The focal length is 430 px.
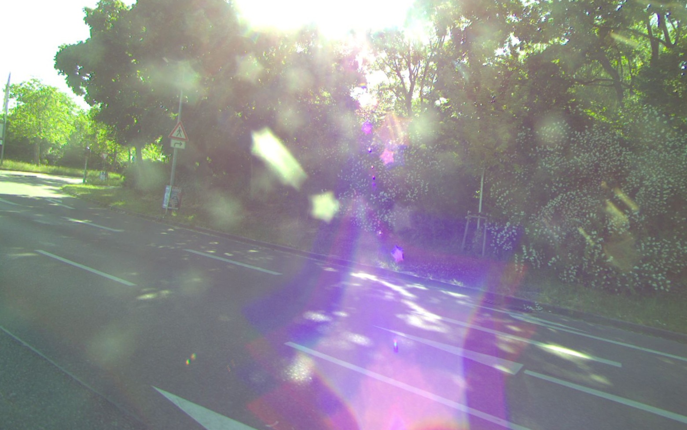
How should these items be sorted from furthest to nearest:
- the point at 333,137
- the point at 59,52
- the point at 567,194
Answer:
the point at 59,52 > the point at 333,137 > the point at 567,194

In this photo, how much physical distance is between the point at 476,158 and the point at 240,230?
850 cm

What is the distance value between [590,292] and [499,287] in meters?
2.31

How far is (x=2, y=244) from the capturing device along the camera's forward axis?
27.1 feet

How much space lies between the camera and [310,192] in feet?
56.6

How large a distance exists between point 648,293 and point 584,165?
13.1 ft

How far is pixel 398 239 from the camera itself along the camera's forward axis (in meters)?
14.9

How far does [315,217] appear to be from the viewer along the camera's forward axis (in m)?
17.5

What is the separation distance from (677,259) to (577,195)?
3125 millimetres

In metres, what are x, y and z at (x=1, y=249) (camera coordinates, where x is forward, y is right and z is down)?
(7.86, -5.81, 0.56)

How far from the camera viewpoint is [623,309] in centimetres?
866

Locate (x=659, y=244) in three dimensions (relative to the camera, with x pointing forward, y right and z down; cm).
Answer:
(1041, 797, 72)

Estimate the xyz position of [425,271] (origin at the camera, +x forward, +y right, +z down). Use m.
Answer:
(10.89, 2.08, 1.36)

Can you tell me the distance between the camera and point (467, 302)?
28.3ft

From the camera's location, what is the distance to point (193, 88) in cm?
1775

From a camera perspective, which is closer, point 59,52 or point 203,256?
point 203,256

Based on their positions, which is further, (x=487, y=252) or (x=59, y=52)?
(x=59, y=52)

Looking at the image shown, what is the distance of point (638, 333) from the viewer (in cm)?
770

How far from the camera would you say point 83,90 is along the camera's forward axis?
2625cm

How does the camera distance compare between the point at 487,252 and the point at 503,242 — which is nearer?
the point at 503,242

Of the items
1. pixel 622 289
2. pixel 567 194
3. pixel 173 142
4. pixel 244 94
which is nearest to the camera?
pixel 622 289

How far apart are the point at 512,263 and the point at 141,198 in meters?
19.9

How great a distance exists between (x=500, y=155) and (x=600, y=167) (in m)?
3.09
